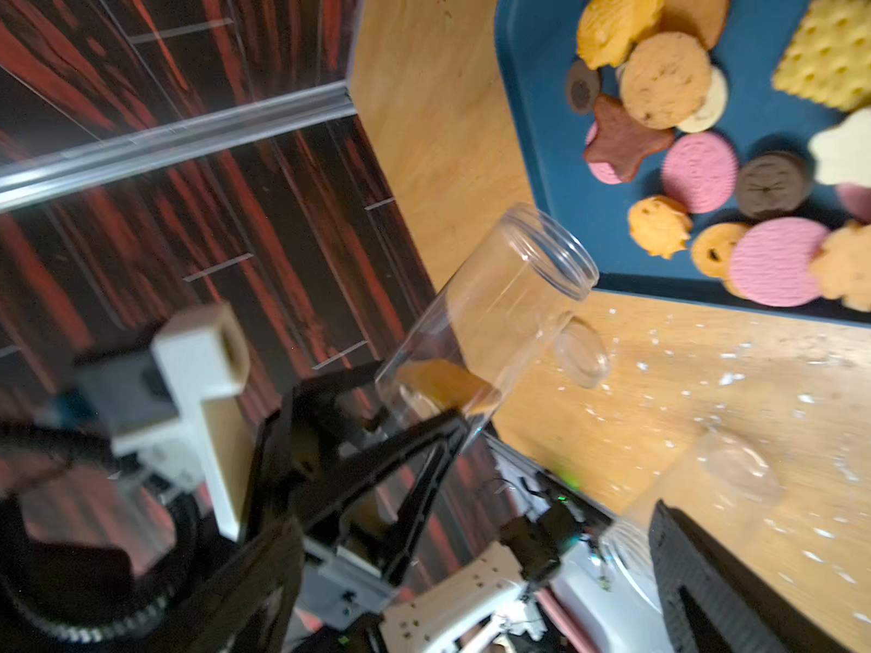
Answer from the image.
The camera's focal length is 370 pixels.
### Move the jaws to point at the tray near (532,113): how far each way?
4.6 cm to the right, then 9.8 cm up

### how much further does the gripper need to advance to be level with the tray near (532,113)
27.9 cm

